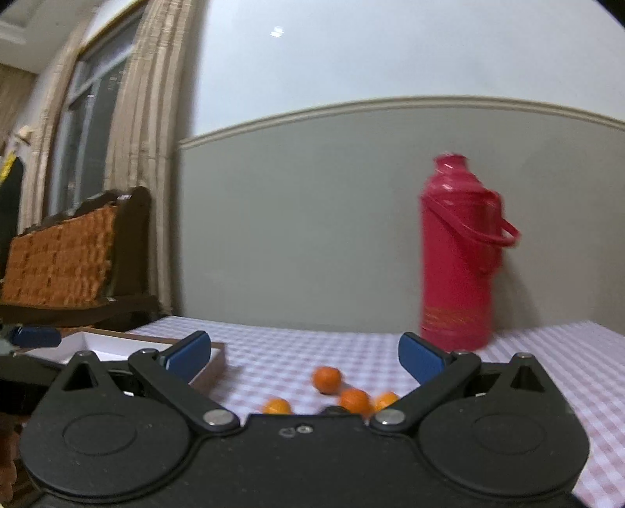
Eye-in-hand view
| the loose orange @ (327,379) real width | 0.04 m. |
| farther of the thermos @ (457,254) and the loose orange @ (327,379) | The thermos. |
